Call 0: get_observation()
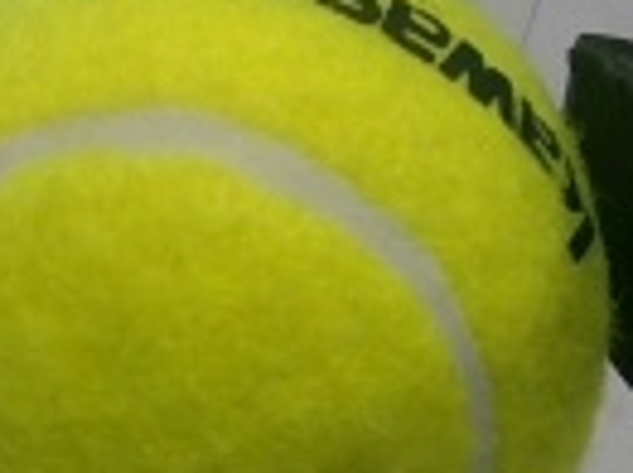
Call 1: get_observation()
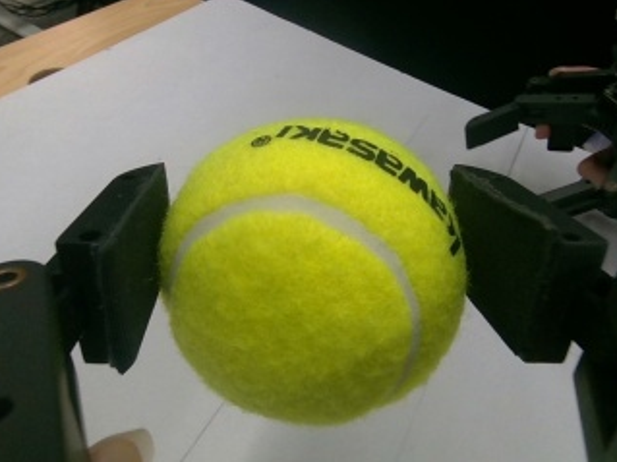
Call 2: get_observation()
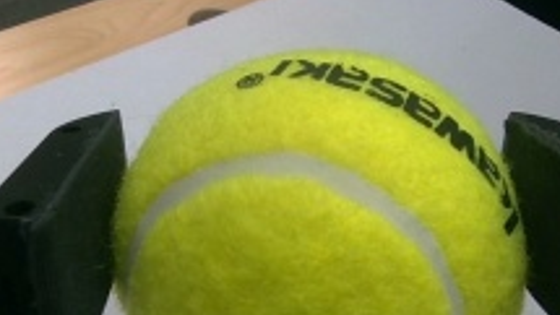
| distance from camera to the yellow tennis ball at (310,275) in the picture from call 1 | 7.0 centimeters |
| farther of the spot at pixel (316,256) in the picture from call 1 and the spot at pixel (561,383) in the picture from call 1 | the spot at pixel (561,383) in the picture from call 1 |
